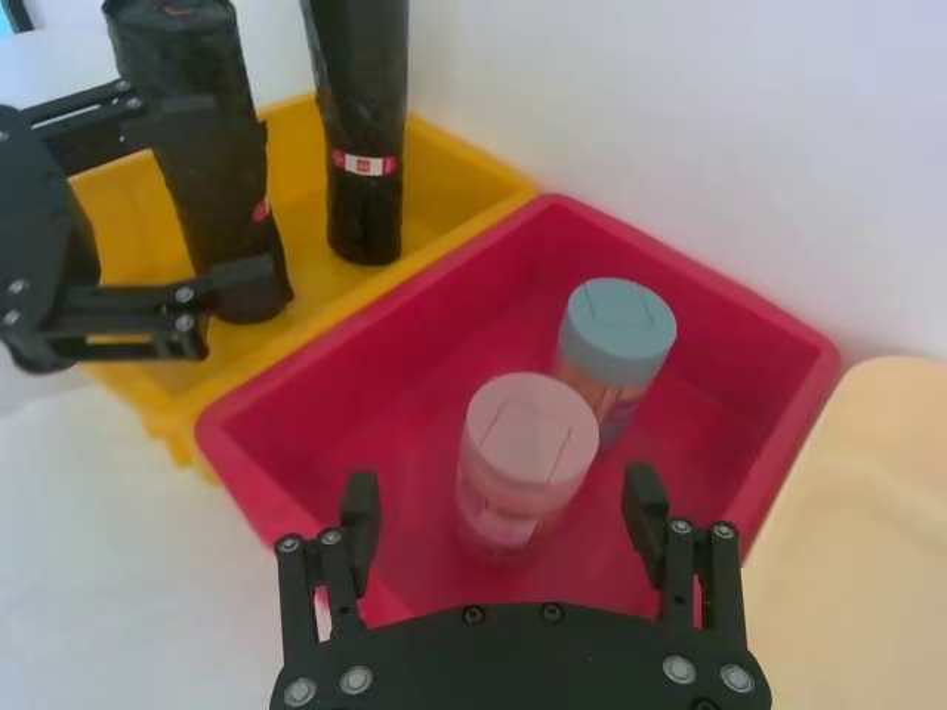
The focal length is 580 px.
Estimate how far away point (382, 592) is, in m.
0.182
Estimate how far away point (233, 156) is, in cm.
25.4
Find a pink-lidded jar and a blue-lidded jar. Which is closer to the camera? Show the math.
Pink-lidded jar: pixel (527, 444), depth ≈ 20.3 cm
Blue-lidded jar: pixel (619, 333), depth ≈ 24.6 cm
Depths: 20.3 < 24.6
Closer: pink-lidded jar
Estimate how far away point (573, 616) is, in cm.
10.8
